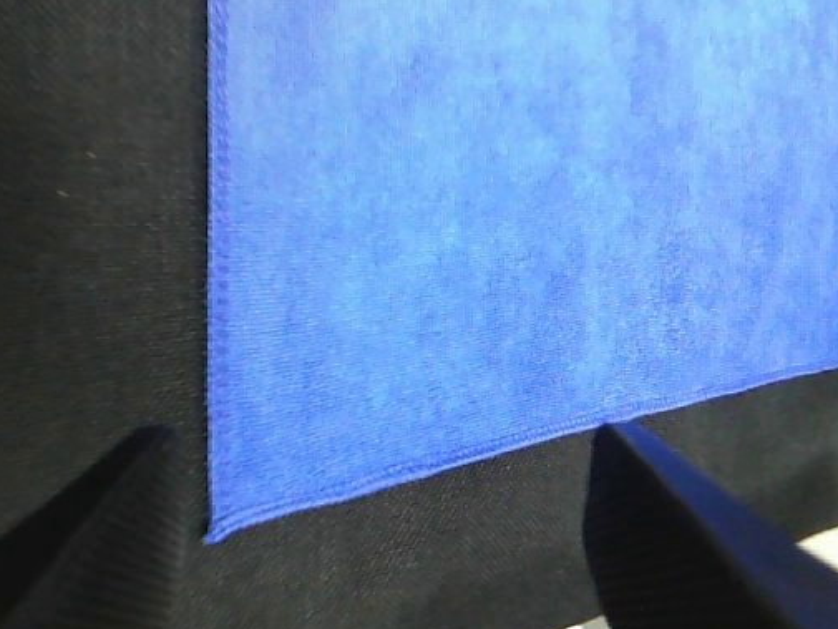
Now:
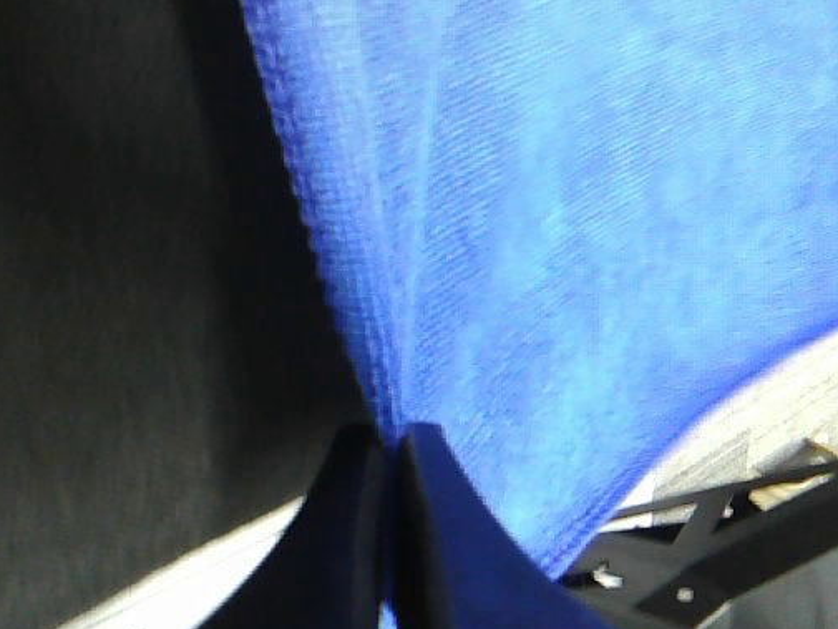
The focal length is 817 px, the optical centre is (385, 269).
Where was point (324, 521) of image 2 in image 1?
on the gripper
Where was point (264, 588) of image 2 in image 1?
on the gripper
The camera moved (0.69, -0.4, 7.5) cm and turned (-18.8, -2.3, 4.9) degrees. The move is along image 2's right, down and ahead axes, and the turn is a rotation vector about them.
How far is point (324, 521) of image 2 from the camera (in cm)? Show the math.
Same point in image 1: it moves with the camera, so can't triangulate
Estimated depth ≈ 8.8 cm
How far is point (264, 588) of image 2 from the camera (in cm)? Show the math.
Same point in image 1: it moves with the camera, so can't triangulate
Estimated depth ≈ 7.6 cm
